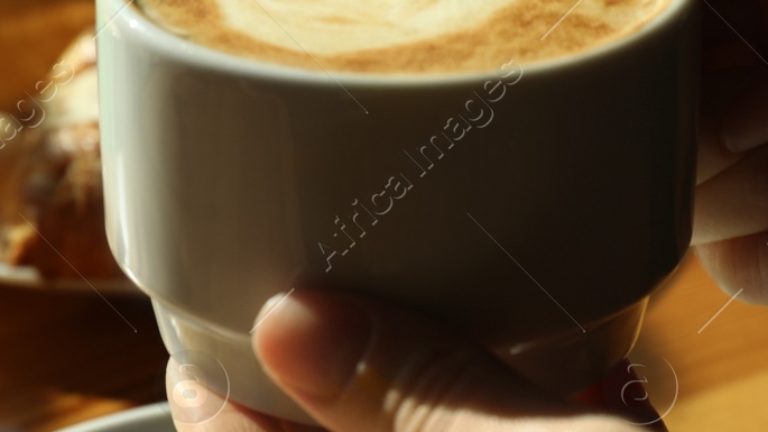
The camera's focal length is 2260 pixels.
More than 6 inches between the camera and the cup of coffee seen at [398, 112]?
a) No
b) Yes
b
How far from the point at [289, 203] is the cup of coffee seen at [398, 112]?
1 inch
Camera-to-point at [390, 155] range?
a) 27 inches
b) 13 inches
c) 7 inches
b
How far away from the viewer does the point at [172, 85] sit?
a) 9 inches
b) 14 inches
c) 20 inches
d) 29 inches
b
